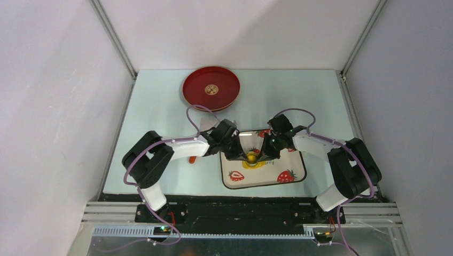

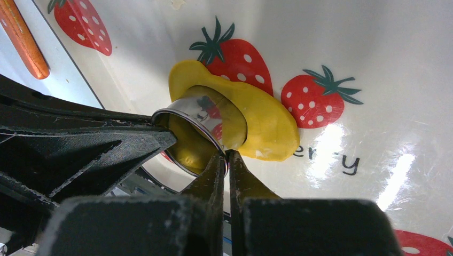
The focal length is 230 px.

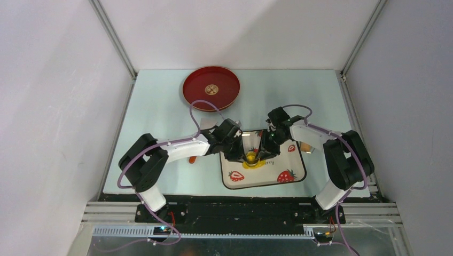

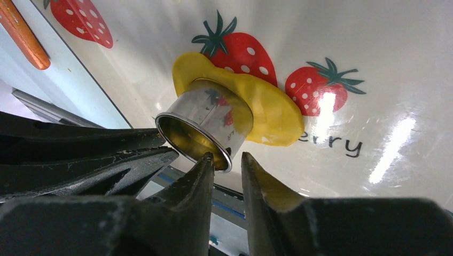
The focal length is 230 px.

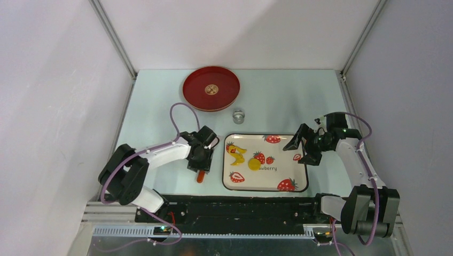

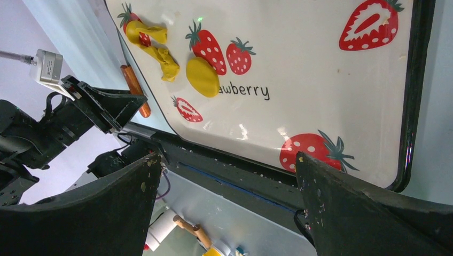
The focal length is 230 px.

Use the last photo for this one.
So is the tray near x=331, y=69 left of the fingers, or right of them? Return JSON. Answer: {"result": "right"}
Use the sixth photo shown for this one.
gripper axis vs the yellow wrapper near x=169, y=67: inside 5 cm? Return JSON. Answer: {"result": false}
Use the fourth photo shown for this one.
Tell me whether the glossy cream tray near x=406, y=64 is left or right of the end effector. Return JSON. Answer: {"result": "right"}
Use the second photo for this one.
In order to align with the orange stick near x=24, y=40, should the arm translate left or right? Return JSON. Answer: {"result": "left"}
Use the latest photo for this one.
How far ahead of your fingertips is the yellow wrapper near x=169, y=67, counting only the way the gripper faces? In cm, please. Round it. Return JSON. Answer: {"result_cm": 19}
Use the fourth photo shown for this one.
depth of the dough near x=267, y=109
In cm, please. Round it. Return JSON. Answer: {"result_cm": 15}
